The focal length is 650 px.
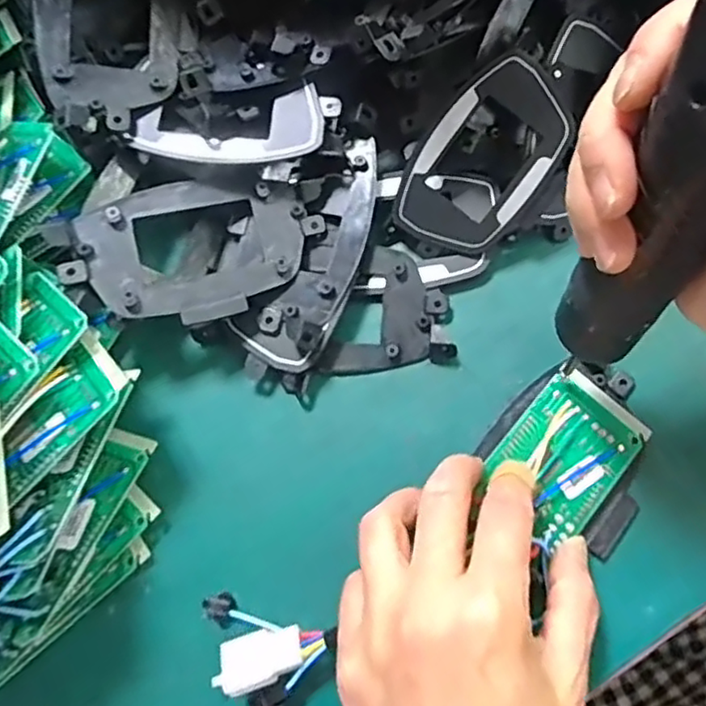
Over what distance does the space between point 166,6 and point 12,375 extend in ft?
0.633

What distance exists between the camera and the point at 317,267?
334 millimetres

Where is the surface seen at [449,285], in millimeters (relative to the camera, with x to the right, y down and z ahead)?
(50, -35, 327)

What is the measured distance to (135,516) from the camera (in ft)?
1.066

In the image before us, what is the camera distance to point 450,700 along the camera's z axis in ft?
0.752

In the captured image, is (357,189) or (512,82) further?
(357,189)

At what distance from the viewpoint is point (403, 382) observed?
329 mm

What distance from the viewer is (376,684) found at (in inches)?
9.62

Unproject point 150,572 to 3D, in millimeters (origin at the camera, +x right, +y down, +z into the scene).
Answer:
(-84, 91, 329)

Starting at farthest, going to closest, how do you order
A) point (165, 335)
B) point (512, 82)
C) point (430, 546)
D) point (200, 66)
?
point (165, 335) → point (200, 66) → point (512, 82) → point (430, 546)

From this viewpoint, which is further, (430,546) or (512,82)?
(512,82)

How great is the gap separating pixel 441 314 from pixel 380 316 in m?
0.031

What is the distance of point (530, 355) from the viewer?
1.033ft

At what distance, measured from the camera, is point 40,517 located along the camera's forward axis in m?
0.287

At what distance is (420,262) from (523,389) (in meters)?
0.082

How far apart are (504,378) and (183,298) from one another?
6.11 inches

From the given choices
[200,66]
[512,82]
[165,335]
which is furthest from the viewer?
[165,335]

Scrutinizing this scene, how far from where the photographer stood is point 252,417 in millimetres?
336

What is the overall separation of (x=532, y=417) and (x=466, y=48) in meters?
0.183

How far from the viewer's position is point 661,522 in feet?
0.964

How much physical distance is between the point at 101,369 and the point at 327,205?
12.6cm

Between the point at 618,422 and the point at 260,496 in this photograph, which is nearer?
the point at 618,422

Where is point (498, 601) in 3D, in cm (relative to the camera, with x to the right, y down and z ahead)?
(5.0, 7.9, 23.0)
